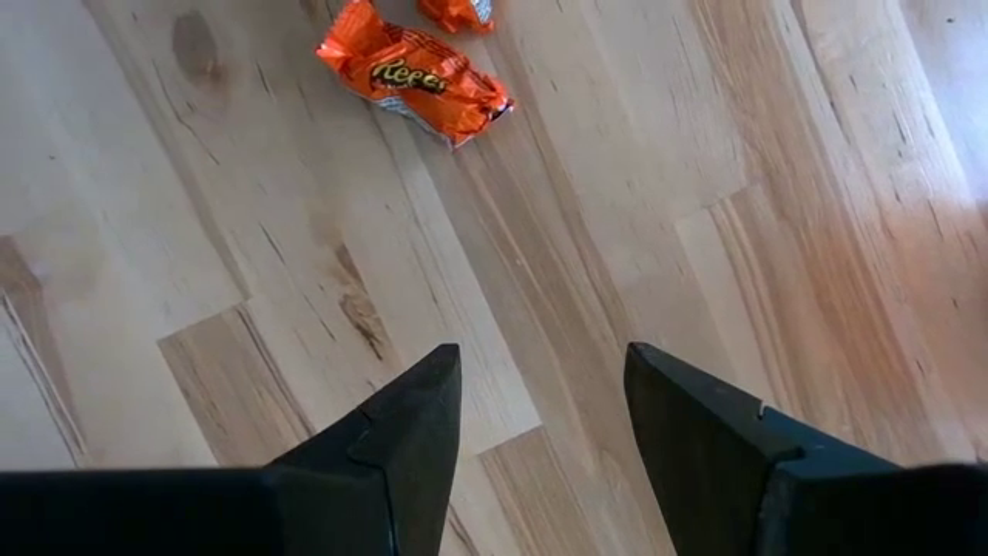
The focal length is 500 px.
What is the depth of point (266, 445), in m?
0.211
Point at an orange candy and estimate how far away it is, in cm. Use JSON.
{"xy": [399, 68], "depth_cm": 19.0}
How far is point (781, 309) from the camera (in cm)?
22.4
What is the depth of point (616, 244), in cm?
21.8
